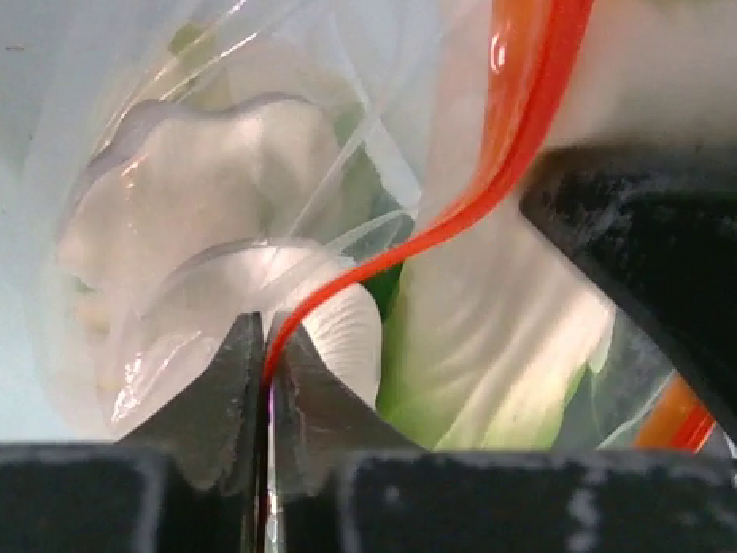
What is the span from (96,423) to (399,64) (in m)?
0.216

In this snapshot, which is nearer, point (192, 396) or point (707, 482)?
point (707, 482)

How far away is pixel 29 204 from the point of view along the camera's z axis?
0.891 feet

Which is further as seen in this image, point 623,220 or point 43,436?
point 43,436

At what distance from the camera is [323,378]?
103 millimetres

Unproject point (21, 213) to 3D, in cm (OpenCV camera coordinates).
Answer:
(-14.7, -2.6, 27.1)

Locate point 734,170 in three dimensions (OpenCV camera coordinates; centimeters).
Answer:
(4.5, -1.3, 9.0)

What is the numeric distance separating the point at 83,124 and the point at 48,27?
0.042 m

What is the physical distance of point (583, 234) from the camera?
0.351 ft

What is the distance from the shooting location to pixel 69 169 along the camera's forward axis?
275 millimetres

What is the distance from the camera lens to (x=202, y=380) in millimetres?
100

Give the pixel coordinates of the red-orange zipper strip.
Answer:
[537, 51]

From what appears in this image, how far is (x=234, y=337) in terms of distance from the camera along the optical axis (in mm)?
123

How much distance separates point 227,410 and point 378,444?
21mm

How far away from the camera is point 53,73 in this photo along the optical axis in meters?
0.265

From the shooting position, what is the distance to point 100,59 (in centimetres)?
27.1

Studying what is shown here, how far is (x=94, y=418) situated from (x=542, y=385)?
0.223 m

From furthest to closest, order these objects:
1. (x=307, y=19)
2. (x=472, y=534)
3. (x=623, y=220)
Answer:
(x=307, y=19), (x=623, y=220), (x=472, y=534)
